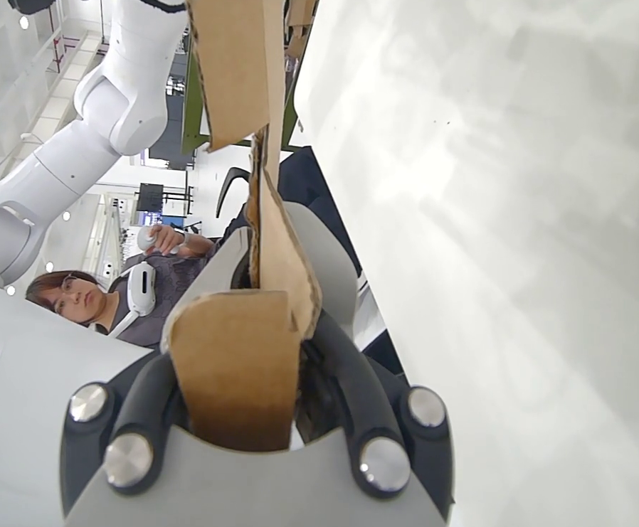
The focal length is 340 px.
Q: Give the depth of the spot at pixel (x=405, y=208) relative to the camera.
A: Approximately 34.1 cm
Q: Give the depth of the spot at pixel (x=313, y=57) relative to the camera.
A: Approximately 52.1 cm
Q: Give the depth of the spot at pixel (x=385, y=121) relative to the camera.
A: Approximately 36.1 cm
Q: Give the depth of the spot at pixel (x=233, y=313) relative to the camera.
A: Approximately 6.7 cm
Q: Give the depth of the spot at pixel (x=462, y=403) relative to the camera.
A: Approximately 28.6 cm
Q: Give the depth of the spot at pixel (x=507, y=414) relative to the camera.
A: Approximately 24.8 cm
